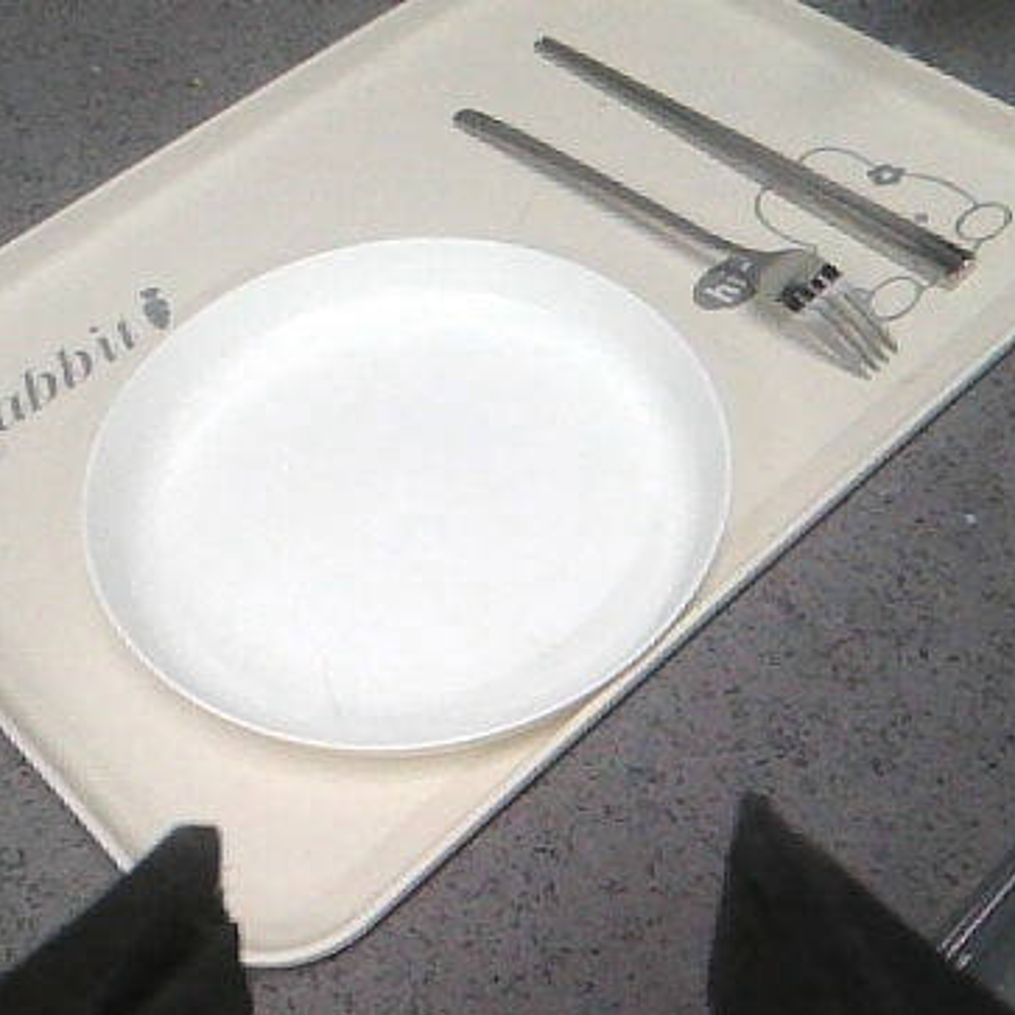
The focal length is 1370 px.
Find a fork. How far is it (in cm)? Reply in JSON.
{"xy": [803, 292], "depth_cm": 43.6}
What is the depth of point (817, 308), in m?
0.435
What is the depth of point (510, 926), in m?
0.333
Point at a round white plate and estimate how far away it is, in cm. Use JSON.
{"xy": [406, 496], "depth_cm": 40.2}
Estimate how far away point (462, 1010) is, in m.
0.323
